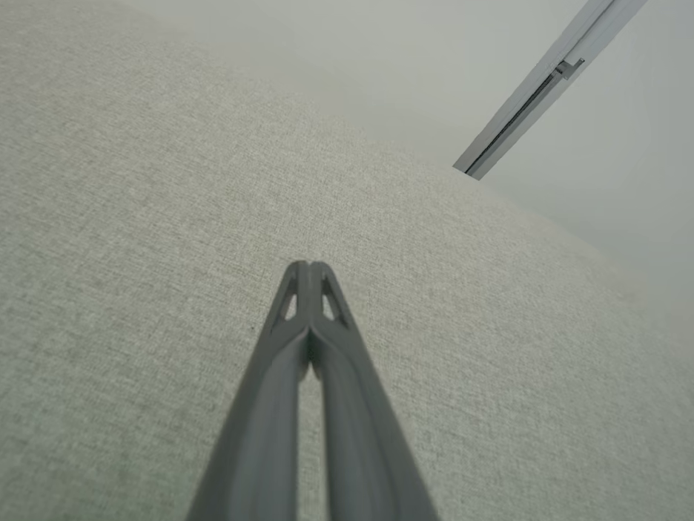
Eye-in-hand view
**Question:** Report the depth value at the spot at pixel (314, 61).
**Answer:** 624 millimeters

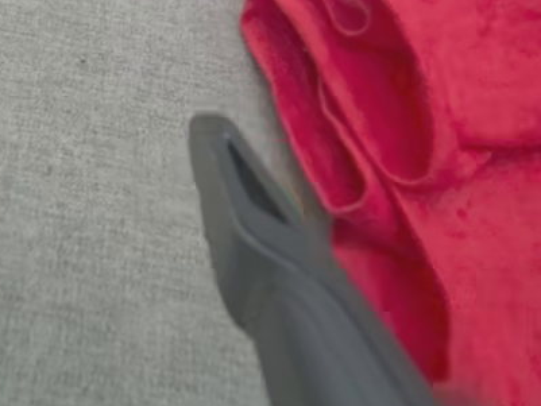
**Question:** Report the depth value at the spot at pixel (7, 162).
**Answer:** 146 millimeters

